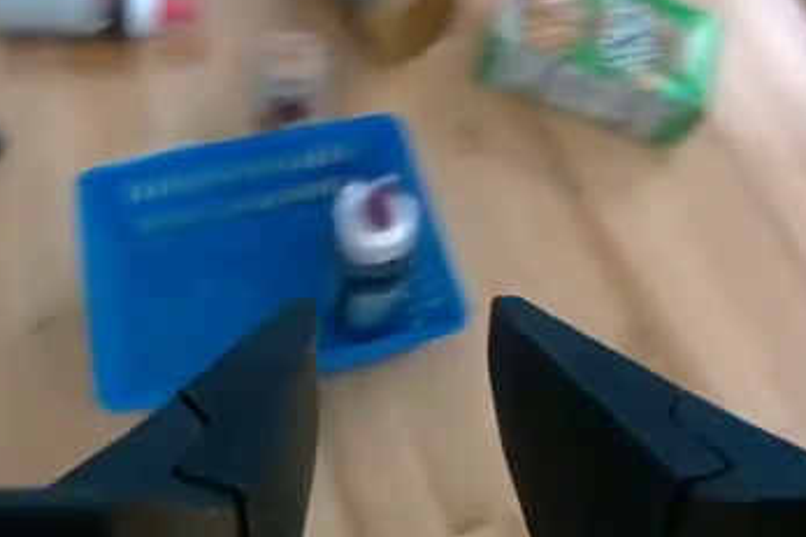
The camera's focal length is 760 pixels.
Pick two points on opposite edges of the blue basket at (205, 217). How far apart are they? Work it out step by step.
True size ≈ 15.2 cm
Opposite edges: (86, 294), (435, 224)
Size in the image = √((435 − 86)² + (294 − 224)²) = 356 px
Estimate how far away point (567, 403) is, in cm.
7.8
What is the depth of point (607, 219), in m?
0.41
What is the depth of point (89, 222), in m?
0.33
